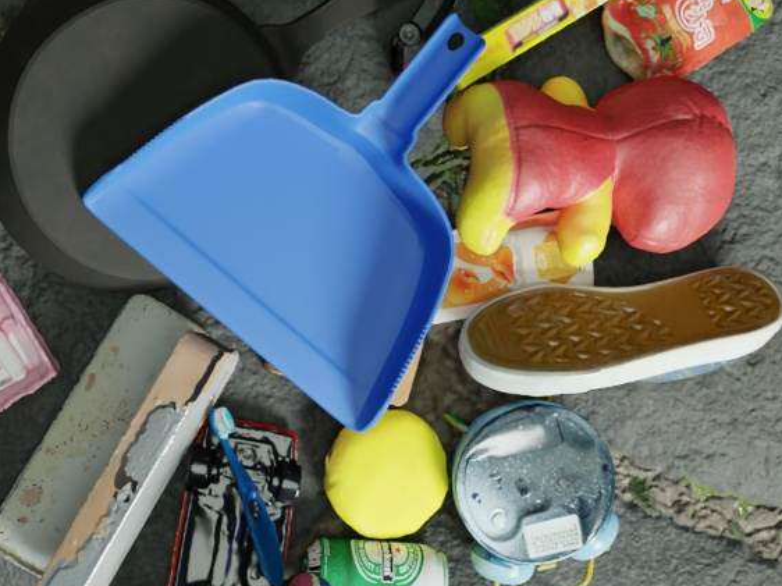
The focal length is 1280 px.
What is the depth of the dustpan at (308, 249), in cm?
85.6
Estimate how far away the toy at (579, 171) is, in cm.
90.1
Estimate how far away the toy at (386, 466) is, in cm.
93.2
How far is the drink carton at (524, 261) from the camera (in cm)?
94.3
